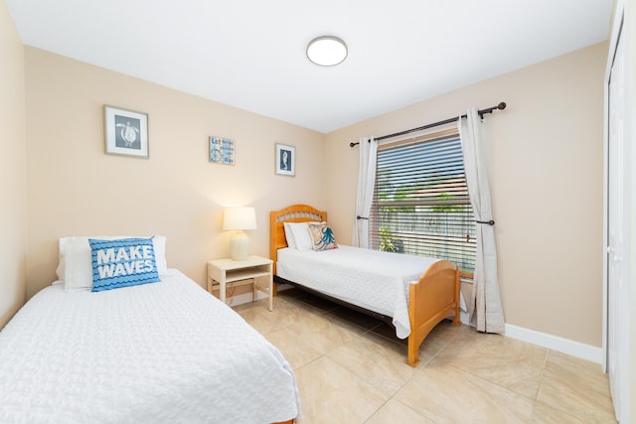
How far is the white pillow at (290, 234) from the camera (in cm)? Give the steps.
Edges: (285, 222), (292, 248)
Actual size ≈ 35.5 cm
Size in the image = √((292 - 285)² + (248 - 222)²) = 27 px
Focal length ≈ 260 px
Distance = focal length · actual size / size in the image = 260 · 35.5 / 27 = 341.9 cm
